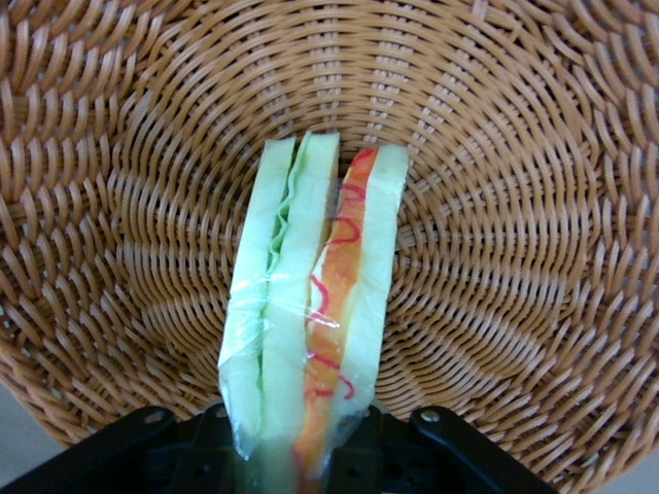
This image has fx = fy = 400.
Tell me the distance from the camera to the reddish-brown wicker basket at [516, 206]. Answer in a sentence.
Looking through the camera, the reddish-brown wicker basket at [516, 206] is about 17.0 centimetres away.

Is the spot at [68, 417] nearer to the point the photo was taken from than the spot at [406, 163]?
No

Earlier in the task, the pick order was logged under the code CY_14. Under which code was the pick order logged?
CY_14

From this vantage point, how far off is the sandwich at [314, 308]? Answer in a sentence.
The picture puts the sandwich at [314, 308] at a depth of 10.4 centimetres.

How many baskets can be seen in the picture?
There is one basket.

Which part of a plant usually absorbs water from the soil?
The roots

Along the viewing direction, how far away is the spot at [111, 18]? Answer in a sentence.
The estimated depth of the spot at [111, 18] from the camera is 13.7 centimetres.

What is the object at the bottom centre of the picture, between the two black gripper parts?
It is a sandwich in clear plastic wrapping.

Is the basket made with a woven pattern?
Yes, the basket is woven.

